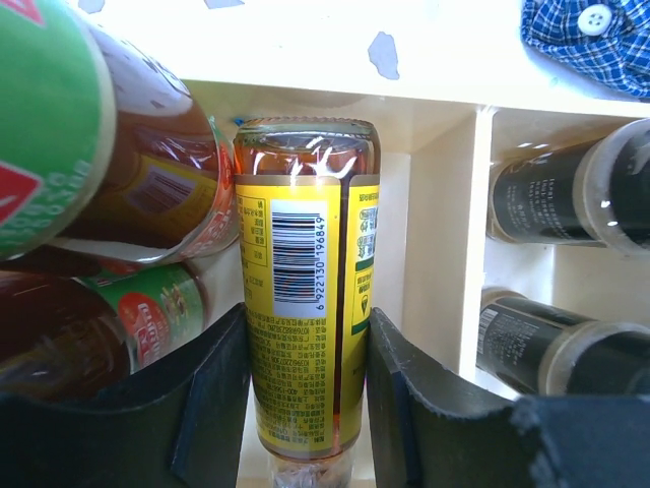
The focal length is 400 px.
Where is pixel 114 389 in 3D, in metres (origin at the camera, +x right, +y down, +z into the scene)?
(-0.039, 0.025, 0.070)

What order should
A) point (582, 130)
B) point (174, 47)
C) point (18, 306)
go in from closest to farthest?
1. point (18, 306)
2. point (582, 130)
3. point (174, 47)

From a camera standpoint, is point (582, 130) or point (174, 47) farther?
point (174, 47)

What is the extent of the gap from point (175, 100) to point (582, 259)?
18.9 cm

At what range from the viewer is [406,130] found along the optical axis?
5.91 inches

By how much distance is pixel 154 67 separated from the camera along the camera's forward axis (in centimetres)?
7.6

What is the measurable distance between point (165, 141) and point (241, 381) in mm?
48

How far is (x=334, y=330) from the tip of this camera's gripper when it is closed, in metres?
0.04

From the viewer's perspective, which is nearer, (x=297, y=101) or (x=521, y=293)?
(x=297, y=101)

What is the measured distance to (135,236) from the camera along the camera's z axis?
0.08 m

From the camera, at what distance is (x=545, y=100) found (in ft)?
0.38

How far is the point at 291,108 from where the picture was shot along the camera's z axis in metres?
0.13

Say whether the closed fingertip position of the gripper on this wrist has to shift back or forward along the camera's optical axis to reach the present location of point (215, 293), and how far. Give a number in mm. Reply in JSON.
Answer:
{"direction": "forward", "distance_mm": 35}

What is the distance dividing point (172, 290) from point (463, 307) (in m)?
0.10

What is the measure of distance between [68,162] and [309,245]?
2.53 inches

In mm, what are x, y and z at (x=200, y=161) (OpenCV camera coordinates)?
(-29, -19, 87)

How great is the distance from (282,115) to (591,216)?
0.347ft

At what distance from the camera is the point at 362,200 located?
109 mm

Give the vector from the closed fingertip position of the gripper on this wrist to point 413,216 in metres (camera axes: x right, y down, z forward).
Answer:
(0.046, -0.039, 0.034)

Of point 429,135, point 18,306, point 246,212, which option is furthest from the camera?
point 429,135

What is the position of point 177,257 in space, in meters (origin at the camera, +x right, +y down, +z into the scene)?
(-0.043, 0.003, 0.110)

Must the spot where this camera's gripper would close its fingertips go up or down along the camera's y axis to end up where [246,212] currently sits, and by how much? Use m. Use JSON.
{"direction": "up", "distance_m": 0.034}

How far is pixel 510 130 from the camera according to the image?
0.14 metres

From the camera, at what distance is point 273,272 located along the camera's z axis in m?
0.11

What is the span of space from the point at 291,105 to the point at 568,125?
0.09 meters

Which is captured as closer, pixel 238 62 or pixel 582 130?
pixel 582 130

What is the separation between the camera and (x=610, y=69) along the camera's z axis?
174 mm
